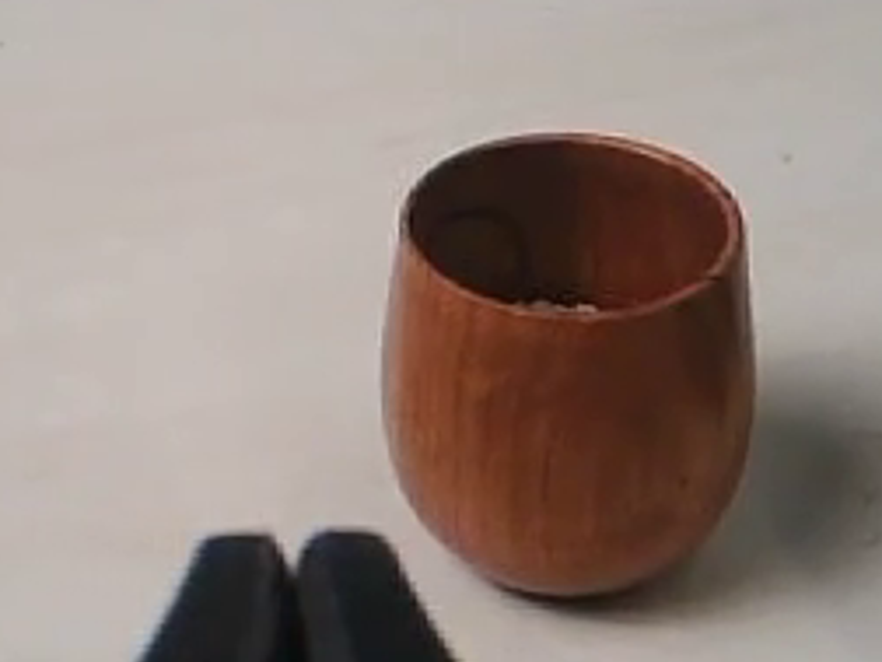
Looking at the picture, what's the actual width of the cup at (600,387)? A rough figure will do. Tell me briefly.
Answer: Looks like 7 centimetres.
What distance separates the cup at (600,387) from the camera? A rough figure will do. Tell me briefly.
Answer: It's roughly 32 centimetres from the lens.
